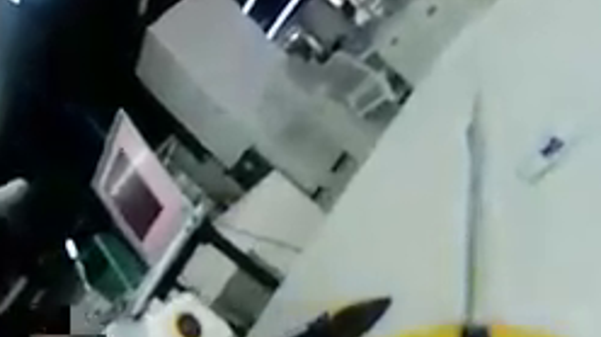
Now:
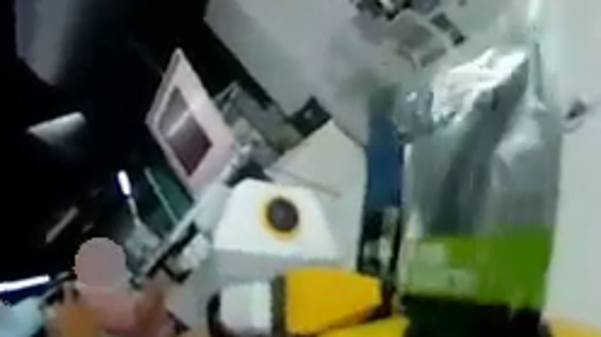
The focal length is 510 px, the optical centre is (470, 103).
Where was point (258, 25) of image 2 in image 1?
[190, 76]
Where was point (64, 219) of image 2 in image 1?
[14, 289]
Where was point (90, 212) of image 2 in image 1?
[39, 279]
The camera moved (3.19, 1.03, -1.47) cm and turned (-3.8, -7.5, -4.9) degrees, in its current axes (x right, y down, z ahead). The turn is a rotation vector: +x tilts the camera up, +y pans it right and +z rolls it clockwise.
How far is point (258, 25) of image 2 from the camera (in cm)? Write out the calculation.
Same point in image 1: (190, 76)
Lens distortion: too large to triangulate
Depth by eye ~ 467.6 cm
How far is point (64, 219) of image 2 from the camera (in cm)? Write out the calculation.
Same point in image 1: (14, 289)
Lens distortion: too large to triangulate
Depth by eye ~ 464.1 cm
